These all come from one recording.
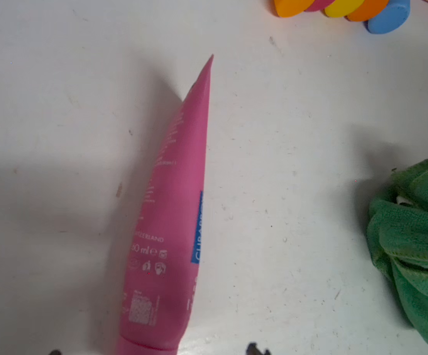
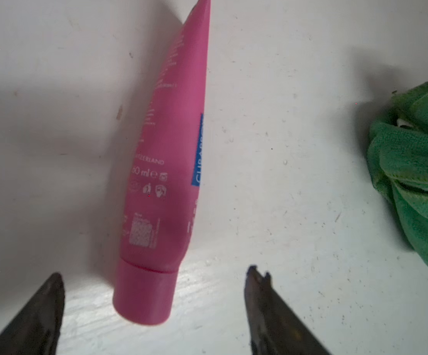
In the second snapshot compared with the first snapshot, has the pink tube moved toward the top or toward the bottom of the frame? Toward the top
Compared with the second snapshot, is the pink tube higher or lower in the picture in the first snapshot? Lower
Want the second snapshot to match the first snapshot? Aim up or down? Up
